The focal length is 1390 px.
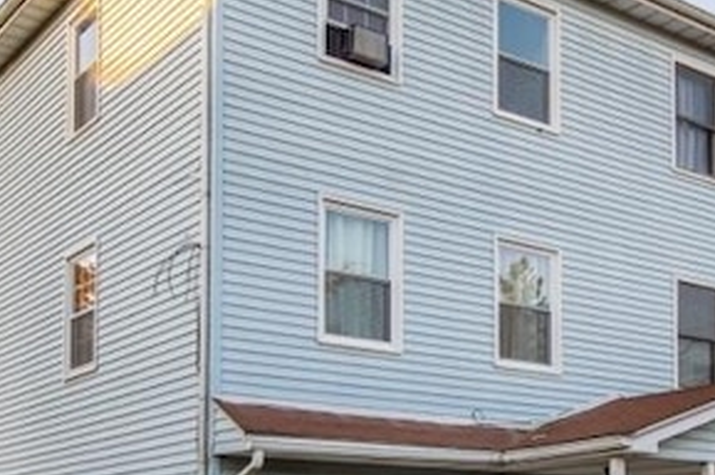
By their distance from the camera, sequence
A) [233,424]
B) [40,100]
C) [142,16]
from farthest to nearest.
[40,100], [142,16], [233,424]

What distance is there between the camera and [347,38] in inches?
587

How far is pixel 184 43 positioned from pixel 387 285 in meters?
3.27

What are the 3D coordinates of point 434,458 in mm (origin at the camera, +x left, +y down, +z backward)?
(-761, 2198, -13736)

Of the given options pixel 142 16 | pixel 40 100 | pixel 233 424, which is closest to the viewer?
pixel 233 424

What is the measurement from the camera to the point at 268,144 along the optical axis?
555 inches

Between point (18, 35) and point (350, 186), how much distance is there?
246 inches

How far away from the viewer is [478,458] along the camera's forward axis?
559 inches

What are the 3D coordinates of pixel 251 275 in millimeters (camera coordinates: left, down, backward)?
(1035, 378, -13726)

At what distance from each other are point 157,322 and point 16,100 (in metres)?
6.13

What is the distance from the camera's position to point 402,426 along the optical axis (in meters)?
14.1

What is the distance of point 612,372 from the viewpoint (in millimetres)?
16888

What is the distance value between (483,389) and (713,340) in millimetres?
4459

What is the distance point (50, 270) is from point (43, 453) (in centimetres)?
224

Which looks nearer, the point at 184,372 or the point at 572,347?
the point at 184,372

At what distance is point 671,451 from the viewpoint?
13.7 m

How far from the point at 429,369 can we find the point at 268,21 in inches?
159

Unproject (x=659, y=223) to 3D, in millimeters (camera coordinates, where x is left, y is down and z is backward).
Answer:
(-3911, -179, -17817)

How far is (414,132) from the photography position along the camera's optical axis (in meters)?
15.3

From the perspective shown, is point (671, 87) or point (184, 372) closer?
point (184, 372)

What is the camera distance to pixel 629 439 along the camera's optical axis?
13158mm

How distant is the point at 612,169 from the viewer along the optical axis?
17.4 metres

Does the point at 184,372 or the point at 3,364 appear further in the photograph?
the point at 3,364
